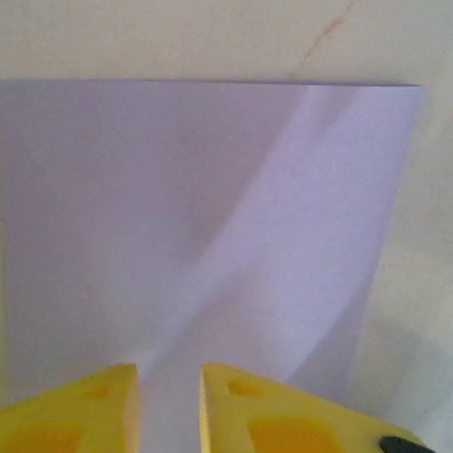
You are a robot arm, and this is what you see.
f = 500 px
You point straight at the sheet at <197, 205> after moving 0.6 cm to the right and 3.0 cm up.
The forward offset of the sheet at <197, 205> from the gripper's fingertips along the tool axis is 1.7 cm.
